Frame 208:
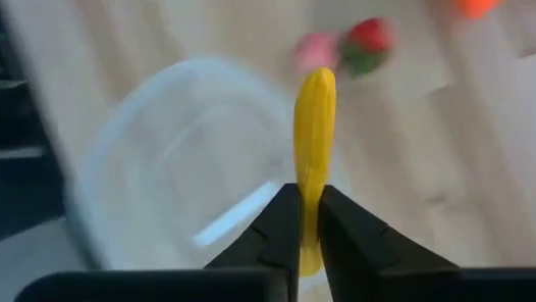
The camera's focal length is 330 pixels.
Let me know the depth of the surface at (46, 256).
Along the camera's viewing axis, the surface at (46, 256) is 34.4 cm out.
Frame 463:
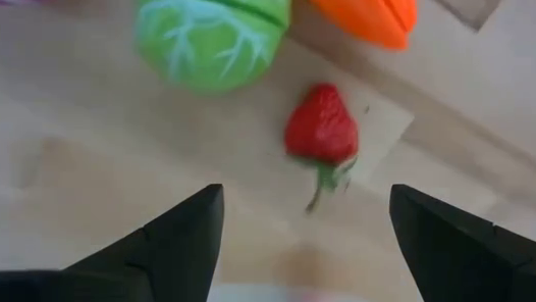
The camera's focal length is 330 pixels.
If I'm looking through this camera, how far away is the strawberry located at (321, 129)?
Looking through the camera, the strawberry located at (321, 129) is about 13.9 cm away.
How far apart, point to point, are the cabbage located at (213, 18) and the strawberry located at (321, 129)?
A straight line from the cabbage located at (213, 18) to the strawberry located at (321, 129) would be 6.6 cm long.
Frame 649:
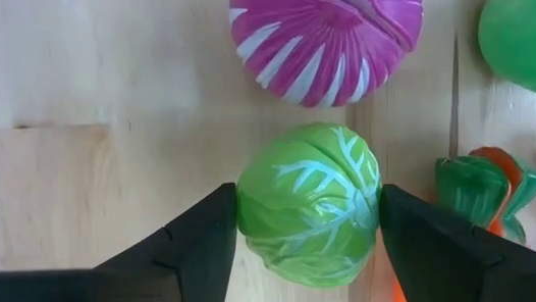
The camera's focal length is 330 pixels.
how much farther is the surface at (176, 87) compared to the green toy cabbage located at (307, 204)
The difference in camera distance, the surface at (176, 87) minus the green toy cabbage located at (307, 204), is 3.8 cm.
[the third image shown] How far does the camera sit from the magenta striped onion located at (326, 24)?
In camera coordinates, the magenta striped onion located at (326, 24) has a depth of 8.7 cm.
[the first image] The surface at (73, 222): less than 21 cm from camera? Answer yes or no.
No
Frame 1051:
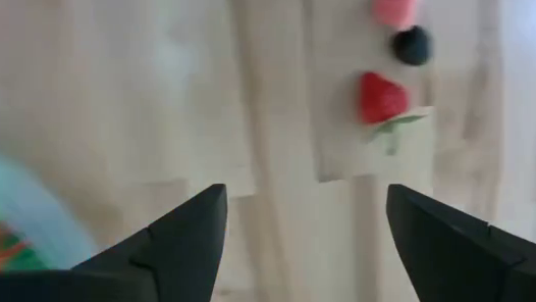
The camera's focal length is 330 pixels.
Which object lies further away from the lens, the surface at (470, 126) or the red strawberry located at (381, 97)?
As for the surface at (470, 126) and the red strawberry located at (381, 97), the farther away is the surface at (470, 126).
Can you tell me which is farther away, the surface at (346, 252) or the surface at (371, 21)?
Given the surface at (346, 252) and the surface at (371, 21), the farther one from the lens is the surface at (346, 252).
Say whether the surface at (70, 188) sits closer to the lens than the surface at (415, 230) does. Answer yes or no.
No
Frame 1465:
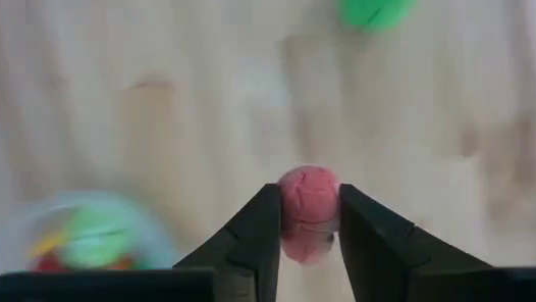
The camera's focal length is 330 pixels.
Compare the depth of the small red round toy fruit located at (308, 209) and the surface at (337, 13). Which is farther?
Comparing the small red round toy fruit located at (308, 209) with the surface at (337, 13), the object at greater depth is the surface at (337, 13).
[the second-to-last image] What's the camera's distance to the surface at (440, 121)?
The surface at (440, 121) has a depth from the camera of 25.2 cm.
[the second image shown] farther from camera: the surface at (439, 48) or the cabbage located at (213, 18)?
Looking at the surface at (439, 48) and the cabbage located at (213, 18), the one further back is the surface at (439, 48).
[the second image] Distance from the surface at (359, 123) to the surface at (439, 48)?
The distance from the surface at (439, 48) to the surface at (359, 123) is 4.8 cm.
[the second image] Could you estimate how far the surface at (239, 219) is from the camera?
The surface at (239, 219) lies at roughly 17.7 cm from the camera.
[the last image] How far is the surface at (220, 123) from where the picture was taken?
The distance between the lens and the surface at (220, 123) is 27.3 cm.
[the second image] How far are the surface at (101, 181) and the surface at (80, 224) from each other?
The real-world distance between the surface at (101, 181) and the surface at (80, 224) is approximately 3.2 cm.
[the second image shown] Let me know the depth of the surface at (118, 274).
The camera is separated from the surface at (118, 274) by 5.5 cm.
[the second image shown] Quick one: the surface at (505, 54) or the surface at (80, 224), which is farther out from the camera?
For the surface at (80, 224) versus the surface at (505, 54), the deeper object is the surface at (80, 224).
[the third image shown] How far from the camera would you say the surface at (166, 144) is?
Measured from the camera, the surface at (166, 144) is 13.8 cm away.
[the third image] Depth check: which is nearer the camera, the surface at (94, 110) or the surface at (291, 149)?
The surface at (94, 110) and the surface at (291, 149) differ in depth, and the closer of them is the surface at (291, 149).
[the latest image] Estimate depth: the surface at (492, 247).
In camera coordinates, the surface at (492, 247) has a depth of 26.9 cm.
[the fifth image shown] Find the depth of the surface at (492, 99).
The surface at (492, 99) lies at roughly 24.1 cm from the camera.
